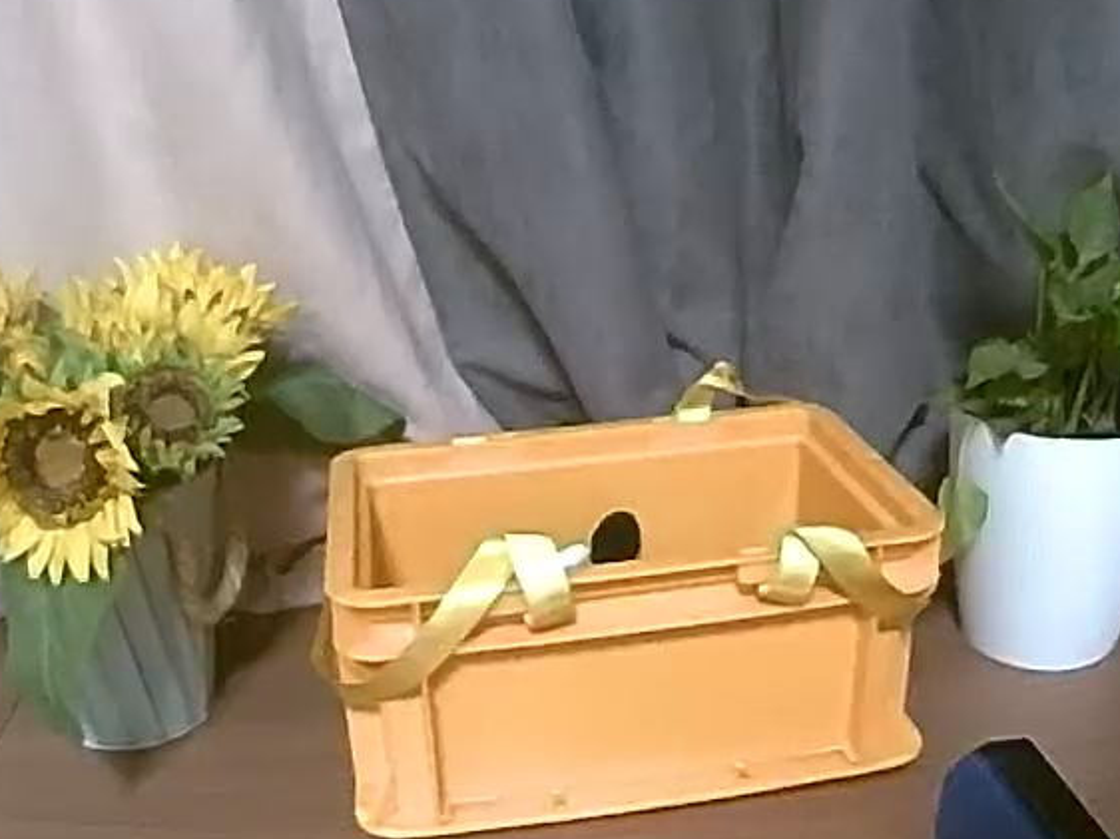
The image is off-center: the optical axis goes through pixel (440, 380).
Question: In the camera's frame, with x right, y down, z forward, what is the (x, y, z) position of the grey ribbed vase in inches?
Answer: -6.5, 5.7, 25.4

